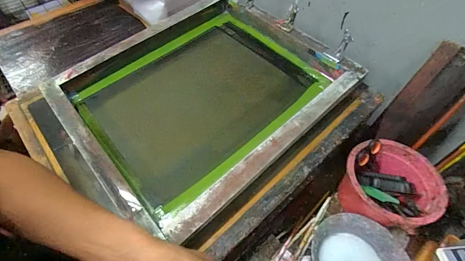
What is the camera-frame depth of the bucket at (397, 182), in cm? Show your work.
Opposite edges: (346, 167), (448, 205)
True size across the line of sight ≈ 20.5 cm
Size in pixels = √((448 − 346)² + (205 − 167)²) = 109 px
Focal length ≈ 280 px
Depth = focal length × true size ÷ size in pixels = 280 × 20.5 ÷ 109 = 52.7 cm
